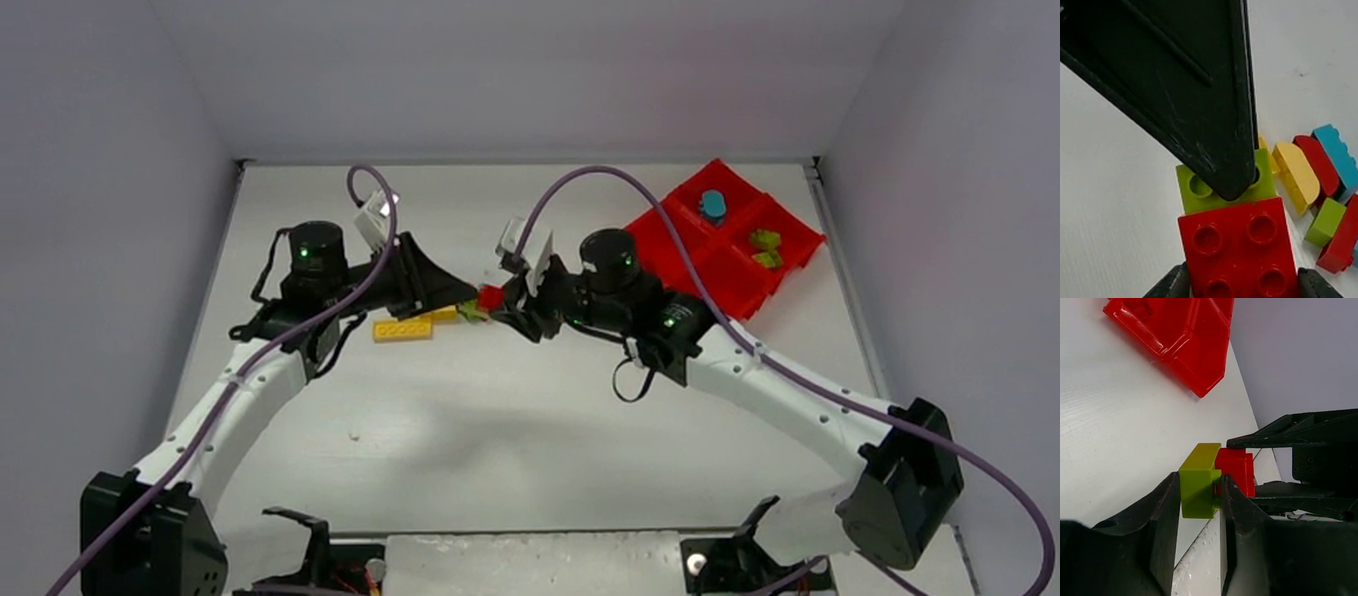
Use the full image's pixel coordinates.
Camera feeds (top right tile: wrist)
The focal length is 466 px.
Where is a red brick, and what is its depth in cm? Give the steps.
Position in the image: (1239, 257)
Edge pixels: (1188, 269), (1291, 248)
Span in pixels = √((1291 - 1188)² + (269 - 248)²) = 105 px
Actual span ≈ 3.0 cm
Depth = focal length × actual span / span in pixels = 466 × 3.0 / 105 = 13.3 cm
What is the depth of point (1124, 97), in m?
0.135
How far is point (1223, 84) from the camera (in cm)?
13.5
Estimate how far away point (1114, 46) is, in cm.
13.2
